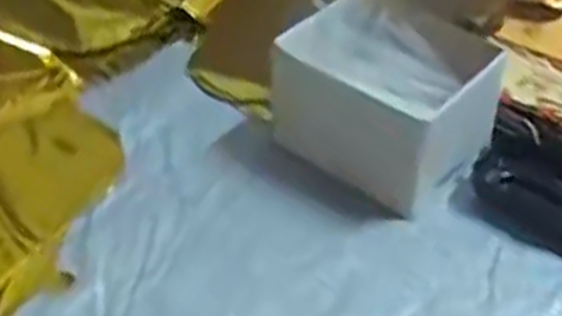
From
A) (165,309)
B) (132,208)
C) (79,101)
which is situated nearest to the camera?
(165,309)

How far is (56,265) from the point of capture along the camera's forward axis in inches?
20.61

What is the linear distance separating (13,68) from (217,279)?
0.24 metres

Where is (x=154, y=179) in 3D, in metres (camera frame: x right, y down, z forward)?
(-0.080, 0.014, 0.571)

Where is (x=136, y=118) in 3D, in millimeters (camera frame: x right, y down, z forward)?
(-100, -27, 627)

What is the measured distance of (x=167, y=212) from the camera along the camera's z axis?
0.55 metres

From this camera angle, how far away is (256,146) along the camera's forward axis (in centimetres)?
58.7

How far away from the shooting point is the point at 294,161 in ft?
1.89

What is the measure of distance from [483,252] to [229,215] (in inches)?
6.02

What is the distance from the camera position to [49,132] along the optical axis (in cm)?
61.3

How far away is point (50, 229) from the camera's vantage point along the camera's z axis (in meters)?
0.55

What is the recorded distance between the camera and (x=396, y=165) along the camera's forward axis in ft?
1.74

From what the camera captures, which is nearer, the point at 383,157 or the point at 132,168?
the point at 383,157

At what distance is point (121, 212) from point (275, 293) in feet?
0.38

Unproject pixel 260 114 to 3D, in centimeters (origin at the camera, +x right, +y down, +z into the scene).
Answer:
(-1.4, -2.9, 61.1)

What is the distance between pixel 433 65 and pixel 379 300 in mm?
168

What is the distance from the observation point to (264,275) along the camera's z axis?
0.51 metres

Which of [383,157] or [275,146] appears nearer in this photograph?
[383,157]

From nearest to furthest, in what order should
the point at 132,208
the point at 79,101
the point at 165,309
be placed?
the point at 165,309 < the point at 132,208 < the point at 79,101

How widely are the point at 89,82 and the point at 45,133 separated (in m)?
0.06

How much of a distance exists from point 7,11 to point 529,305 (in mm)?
445

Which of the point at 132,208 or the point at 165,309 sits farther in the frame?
the point at 132,208

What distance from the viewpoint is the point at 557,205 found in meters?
0.55
